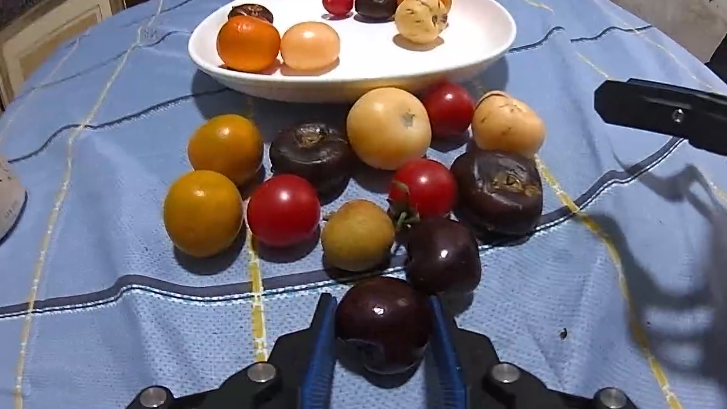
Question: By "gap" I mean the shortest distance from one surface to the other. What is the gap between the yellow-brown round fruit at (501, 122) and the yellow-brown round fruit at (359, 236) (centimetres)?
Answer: 6.6 centimeters

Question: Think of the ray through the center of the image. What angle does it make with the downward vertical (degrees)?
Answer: 40°

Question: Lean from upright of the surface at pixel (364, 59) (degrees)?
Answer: 88°

